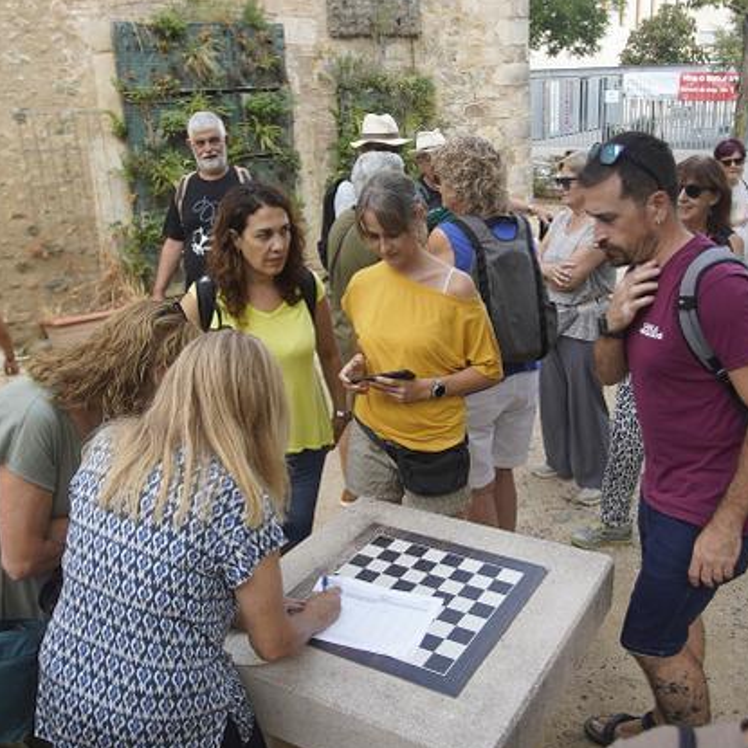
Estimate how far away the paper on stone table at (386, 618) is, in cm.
195.1
